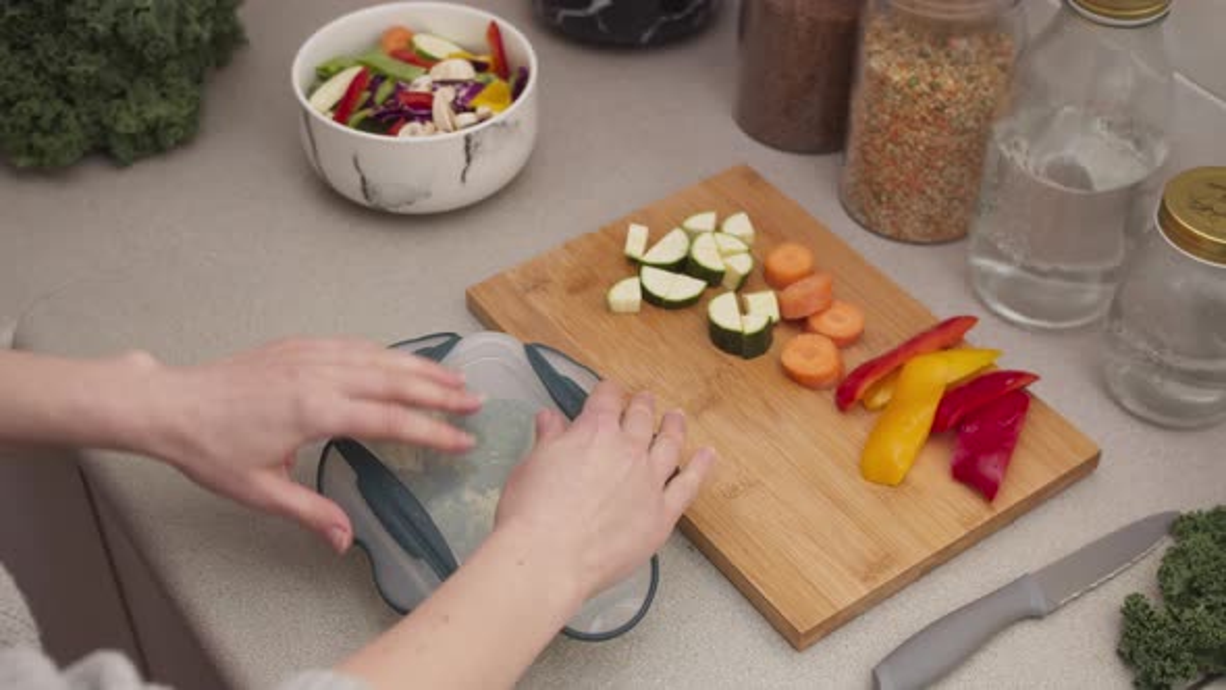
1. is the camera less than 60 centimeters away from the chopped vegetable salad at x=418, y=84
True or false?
False.
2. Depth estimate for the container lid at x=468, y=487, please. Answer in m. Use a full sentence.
From the lens, the container lid at x=468, y=487 is about 1.105 meters away.
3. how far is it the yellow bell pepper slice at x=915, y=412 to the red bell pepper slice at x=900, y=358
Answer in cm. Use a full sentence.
Measured in 3D, the distance from the yellow bell pepper slice at x=915, y=412 to the red bell pepper slice at x=900, y=358 is 4.1 centimeters.
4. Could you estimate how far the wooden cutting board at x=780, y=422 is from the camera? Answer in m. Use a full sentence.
The wooden cutting board at x=780, y=422 lies at roughly 1.186 meters from the camera.
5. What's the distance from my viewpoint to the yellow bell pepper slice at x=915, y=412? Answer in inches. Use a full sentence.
Measured from the camera, the yellow bell pepper slice at x=915, y=412 is 46.0 inches away.
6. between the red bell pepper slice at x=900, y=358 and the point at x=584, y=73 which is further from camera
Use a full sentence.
Between the red bell pepper slice at x=900, y=358 and the point at x=584, y=73, the one lying at greater depth is the point at x=584, y=73.
